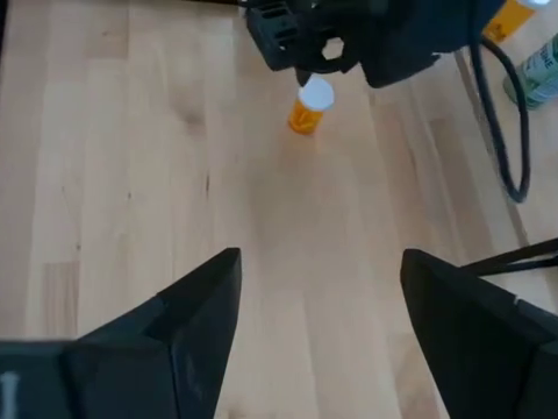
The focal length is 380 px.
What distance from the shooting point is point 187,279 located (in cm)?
8.5

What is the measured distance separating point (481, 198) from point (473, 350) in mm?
532

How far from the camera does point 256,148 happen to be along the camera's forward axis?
18.95 inches

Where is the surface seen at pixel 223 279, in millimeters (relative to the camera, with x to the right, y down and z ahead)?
(-13, 17, 89)

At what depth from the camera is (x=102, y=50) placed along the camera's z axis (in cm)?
48.0

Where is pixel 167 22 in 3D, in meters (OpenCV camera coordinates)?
(-0.154, -0.259, 0.518)

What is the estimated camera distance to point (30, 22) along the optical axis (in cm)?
47.0

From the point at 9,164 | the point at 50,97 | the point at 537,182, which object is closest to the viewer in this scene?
the point at 537,182

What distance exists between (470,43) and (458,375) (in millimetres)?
235

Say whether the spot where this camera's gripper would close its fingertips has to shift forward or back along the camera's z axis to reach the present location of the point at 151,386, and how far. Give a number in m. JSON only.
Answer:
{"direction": "back", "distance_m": 0.052}

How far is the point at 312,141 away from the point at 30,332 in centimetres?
38.1

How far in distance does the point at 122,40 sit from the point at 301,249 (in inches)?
14.17

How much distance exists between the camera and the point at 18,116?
0.42 meters

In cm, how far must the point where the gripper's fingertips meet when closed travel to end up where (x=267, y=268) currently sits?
32.7

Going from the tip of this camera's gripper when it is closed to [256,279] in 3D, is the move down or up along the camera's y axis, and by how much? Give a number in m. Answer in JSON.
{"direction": "down", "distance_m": 0.061}

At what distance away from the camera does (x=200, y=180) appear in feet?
1.47

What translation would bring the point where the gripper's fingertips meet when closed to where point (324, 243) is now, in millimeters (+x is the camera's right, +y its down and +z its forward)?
(45, 23, 348)

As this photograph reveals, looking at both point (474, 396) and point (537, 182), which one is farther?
point (537, 182)

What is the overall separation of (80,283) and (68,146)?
0.523 ft

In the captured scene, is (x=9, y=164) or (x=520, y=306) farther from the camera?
(x=9, y=164)

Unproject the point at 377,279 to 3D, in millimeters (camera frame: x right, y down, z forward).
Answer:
(119, 85, 456)

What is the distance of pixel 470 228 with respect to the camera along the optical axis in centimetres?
51.4

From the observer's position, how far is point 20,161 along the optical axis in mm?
408

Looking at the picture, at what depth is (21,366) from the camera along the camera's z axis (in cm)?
3.5

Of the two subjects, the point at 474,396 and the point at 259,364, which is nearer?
the point at 474,396

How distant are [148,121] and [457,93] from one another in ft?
1.55

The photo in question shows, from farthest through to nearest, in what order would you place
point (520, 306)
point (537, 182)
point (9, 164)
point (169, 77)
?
point (169, 77), point (9, 164), point (537, 182), point (520, 306)
